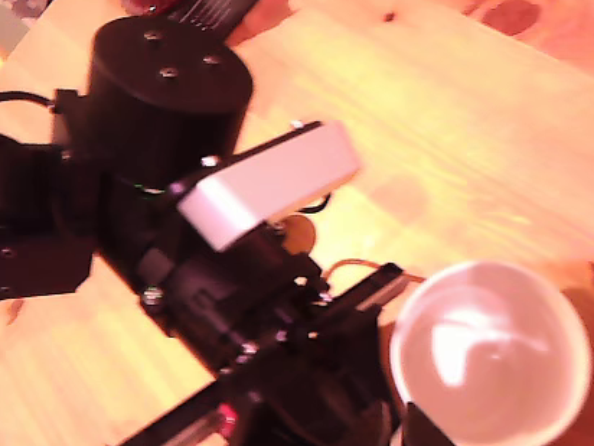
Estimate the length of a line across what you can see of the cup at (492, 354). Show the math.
Actual size ≈ 8.2 cm
Edges: (415, 291), (572, 421)
Size in pixels = √((572 − 415)² + (421 − 291)²) = 204 px
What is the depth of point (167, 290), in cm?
27.3
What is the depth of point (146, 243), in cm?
27.9
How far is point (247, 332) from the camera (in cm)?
26.4
